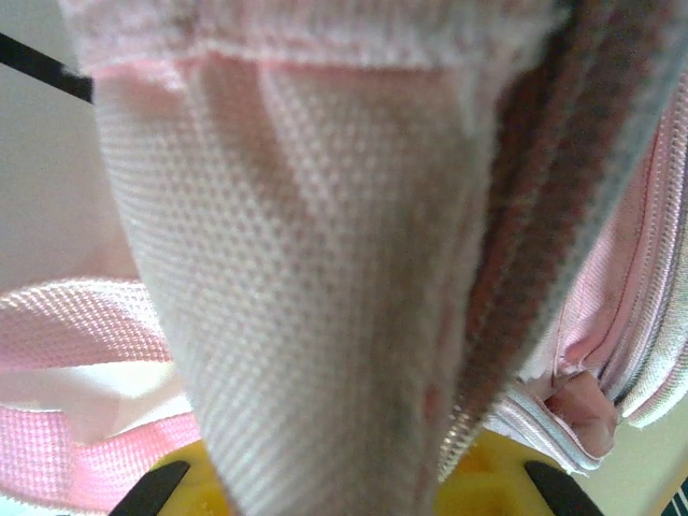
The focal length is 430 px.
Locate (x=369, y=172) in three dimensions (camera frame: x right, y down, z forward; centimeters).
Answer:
(0.4, -1.3, 6.1)

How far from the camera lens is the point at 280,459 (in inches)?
2.52

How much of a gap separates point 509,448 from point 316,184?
5.6cm

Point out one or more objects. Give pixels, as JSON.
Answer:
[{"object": "pink strap", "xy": [65, 312]}]

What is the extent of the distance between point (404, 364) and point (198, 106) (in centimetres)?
5.2

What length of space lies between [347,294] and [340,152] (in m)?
0.021

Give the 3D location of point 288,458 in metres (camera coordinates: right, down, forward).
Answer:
(-0.008, 0.030, 0.064)

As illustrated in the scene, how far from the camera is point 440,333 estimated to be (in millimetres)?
67

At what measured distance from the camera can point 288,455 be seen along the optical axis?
64 millimetres

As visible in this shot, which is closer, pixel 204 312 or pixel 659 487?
pixel 204 312

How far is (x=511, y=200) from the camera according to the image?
0.241 feet

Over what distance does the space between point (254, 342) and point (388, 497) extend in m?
0.031

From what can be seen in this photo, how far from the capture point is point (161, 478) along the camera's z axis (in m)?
0.069

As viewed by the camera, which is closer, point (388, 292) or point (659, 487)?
point (388, 292)

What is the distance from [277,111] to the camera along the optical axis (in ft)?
0.211

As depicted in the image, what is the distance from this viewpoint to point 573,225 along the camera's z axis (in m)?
0.070

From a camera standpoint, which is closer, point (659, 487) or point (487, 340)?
point (487, 340)

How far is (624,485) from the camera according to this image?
647 mm
